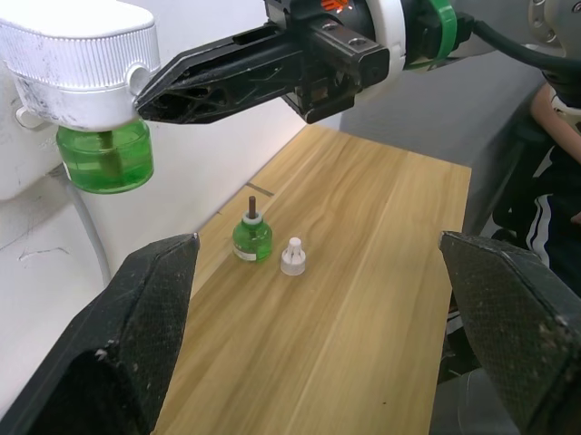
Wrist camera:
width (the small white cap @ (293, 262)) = 2.6 centimeters
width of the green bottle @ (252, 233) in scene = 4.0 centimeters
